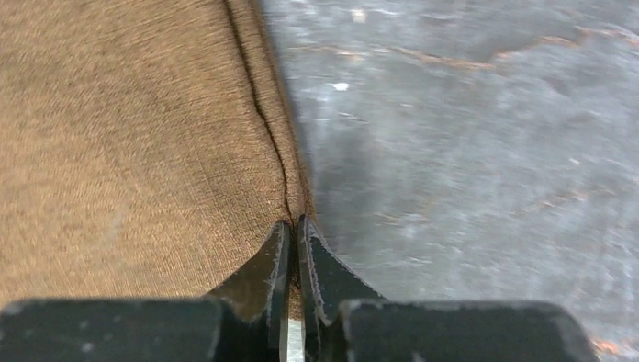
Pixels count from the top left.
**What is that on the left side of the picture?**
It's a piece of brown cloth.

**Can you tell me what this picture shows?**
A close-up from a gripper's camera shows two dark fingers at the edge of a piece of brown fabric lying on a mottled grey surface.

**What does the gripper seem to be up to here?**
It seems to be grasping or handling the cloth by its edge, perhaps to fold or move it.

**Where along the depth axis is the napkin @ (x=95, y=127), counting from the camera, in cm?**
13.7 cm

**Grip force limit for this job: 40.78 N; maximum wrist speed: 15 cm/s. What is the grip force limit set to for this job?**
40.78 N

